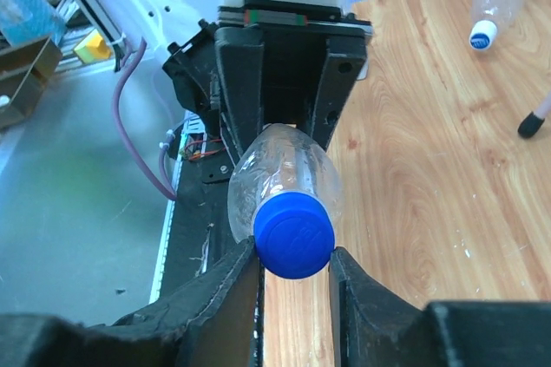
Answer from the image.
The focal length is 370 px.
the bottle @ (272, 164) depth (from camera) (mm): 176
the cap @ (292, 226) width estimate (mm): 28
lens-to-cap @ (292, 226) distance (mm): 132
